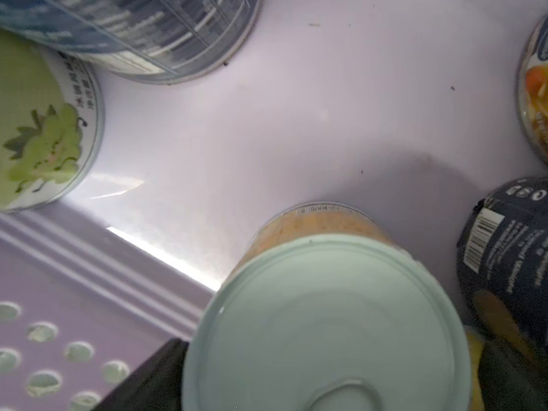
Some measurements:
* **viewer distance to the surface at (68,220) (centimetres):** 15.7
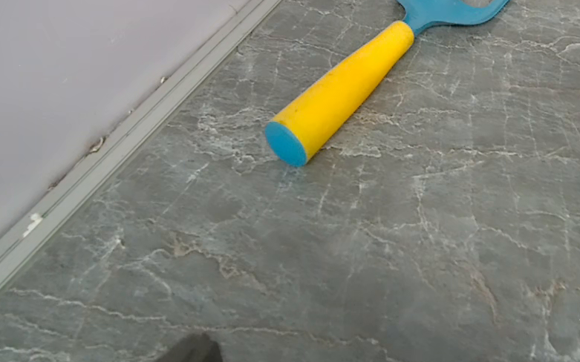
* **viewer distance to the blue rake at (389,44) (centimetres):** 27.6
